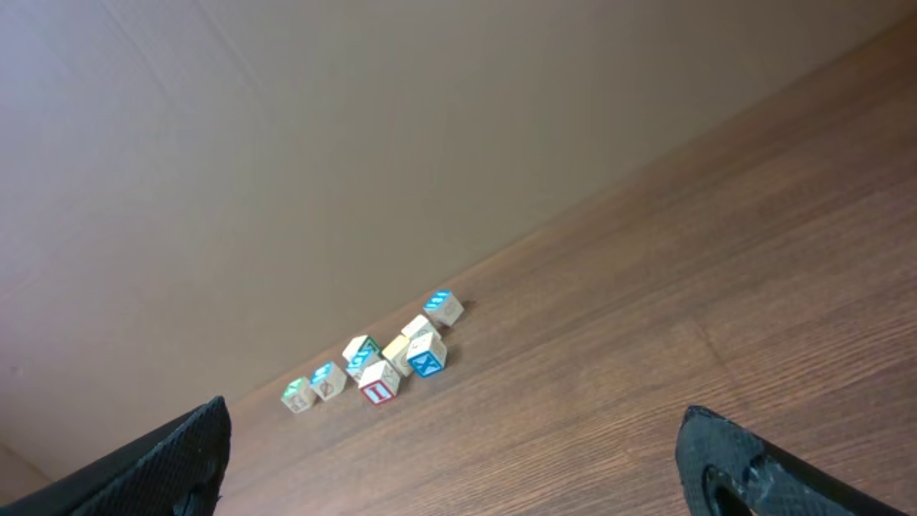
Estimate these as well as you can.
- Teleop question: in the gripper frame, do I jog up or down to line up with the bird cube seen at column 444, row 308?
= down
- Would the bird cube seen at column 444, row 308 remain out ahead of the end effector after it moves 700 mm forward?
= no
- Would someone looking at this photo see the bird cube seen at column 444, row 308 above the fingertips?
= yes
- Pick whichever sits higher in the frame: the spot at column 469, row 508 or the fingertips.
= the fingertips
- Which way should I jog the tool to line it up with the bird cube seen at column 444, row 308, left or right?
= left
